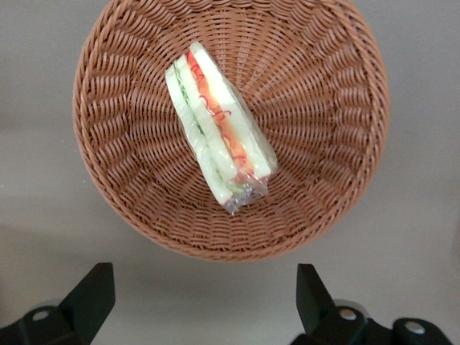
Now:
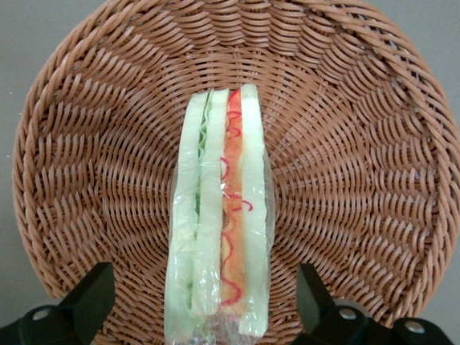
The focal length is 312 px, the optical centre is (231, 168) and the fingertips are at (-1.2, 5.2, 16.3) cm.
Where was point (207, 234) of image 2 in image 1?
[213, 140]
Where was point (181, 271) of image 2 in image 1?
[209, 166]
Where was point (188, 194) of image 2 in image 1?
[192, 127]
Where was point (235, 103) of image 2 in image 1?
[191, 59]
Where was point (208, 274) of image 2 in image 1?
[224, 159]
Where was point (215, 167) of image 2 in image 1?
[198, 103]
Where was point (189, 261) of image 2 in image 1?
[211, 159]
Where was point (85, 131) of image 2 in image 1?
[118, 135]
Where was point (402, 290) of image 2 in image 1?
[360, 157]
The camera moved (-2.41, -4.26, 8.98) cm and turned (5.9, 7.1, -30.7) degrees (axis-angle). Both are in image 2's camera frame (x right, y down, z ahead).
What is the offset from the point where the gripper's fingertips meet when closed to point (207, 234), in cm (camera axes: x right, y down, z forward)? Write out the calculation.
In image 1: (213, 140)
Lens distortion: small
With the camera's turn undone = (213, 140) rotated by (-5.9, -7.1, 30.7) degrees = (184, 155)
Disparity in y = 155 - 234 = -79 px
Pixels from centre = 155 - 168 = -13 px
Depth = (focal length · move down - pixels from centre · move ahead) / disparity = (312 · (-4.26) - (-13) · 8.98) / (-79) = (-1329.12 - (-116.74)) / (-79) = -1212.38 / (-79) = 15.3 cm
Right of the camera = (x - centre x) · depth / focal length = (207 - 231) · 15.3 / 312 = -1.2 cm
Down from the camera = (y - centre y) · depth / focal length = (234 - 168) · 15.3 / 312 = 3.2 cm
Offset = (right, down, depth) - fingertips = (-1.2, 3.2, 15.3) - (-1.2, 5.2, 16.3) = (0.0, -2.0, -1.0) cm
Between the fingers? no
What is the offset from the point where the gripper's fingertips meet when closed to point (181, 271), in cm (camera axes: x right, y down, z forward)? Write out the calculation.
In image 1: (209, 166)
Lens distortion: small
With the camera's turn undone = (209, 166) rotated by (-5.9, -7.1, 30.7) degrees = (167, 175)
Disparity in y = 175 - 271 = -96 px
Pixels from centre = 175 - 168 = 7 px
Depth = (focal length · move down - pixels from centre · move ahead) / disparity = (312 · (-4.26) - 7 · 8.98) / (-96) = (-1329.12 - 62.86) / (-96) = -1391.98 / (-96) = 14.5 cm
Right of the camera = (x - centre x) · depth / focal length = (181 - 231) · 14.5 / 312 = -2.3 cm
Down from the camera = (y - centre y) · depth / focal length = (271 - 168) · 14.5 / 312 = 4.8 cm
Offset = (right, down, depth) - fingertips = (-2.3, 4.8, 14.5) - (-1.2, 5.2, 16.3) = (-1.1, -0.4, -1.8) cm
Between the fingers? yes
